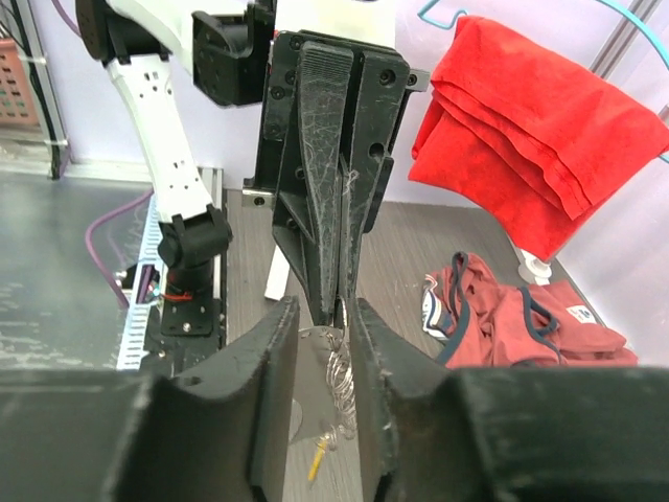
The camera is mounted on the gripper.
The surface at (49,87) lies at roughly 26.3 inches from the camera.
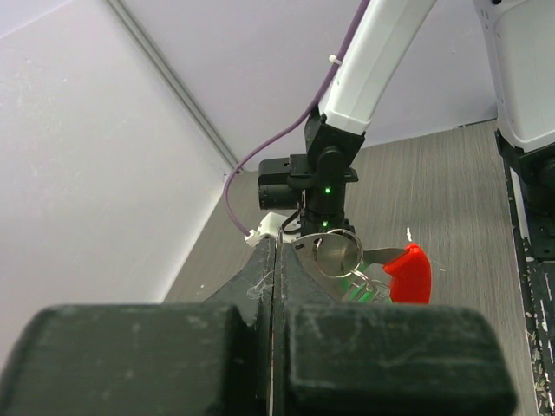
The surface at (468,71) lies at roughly 26.7 inches from the camera.
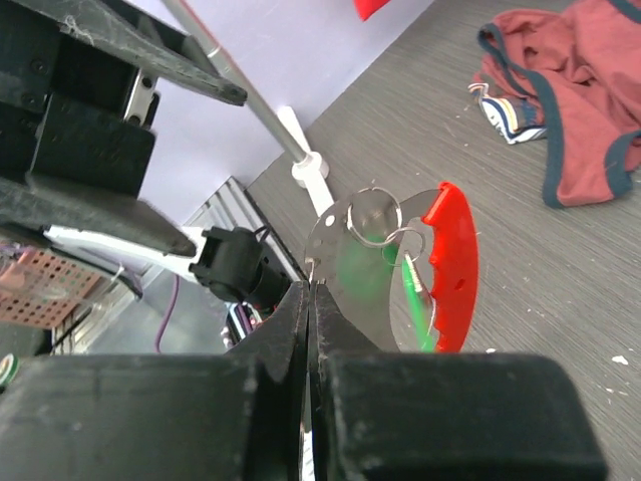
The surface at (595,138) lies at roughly 16.4 inches from the camera.
